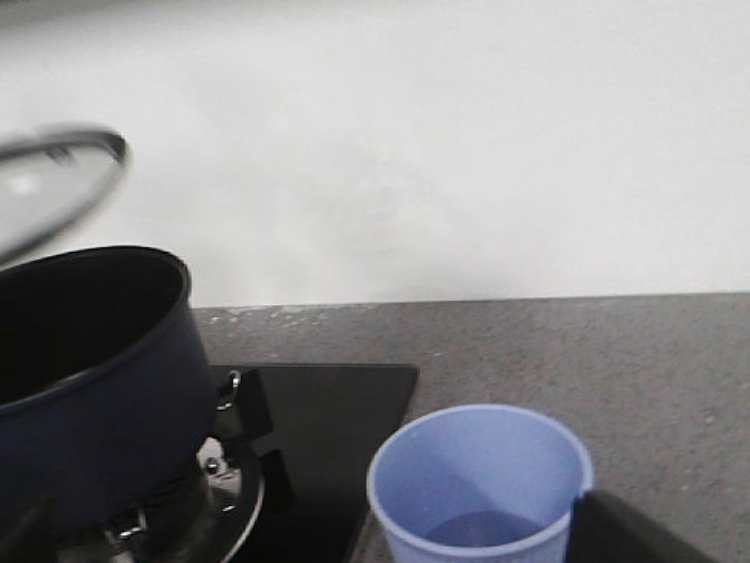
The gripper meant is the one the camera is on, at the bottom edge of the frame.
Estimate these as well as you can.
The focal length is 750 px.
| the light blue cup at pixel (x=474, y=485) L/R of the jaws | right |
| the light blue cup forward offset from fingertips along the gripper's axis (inches) | 7.1 |
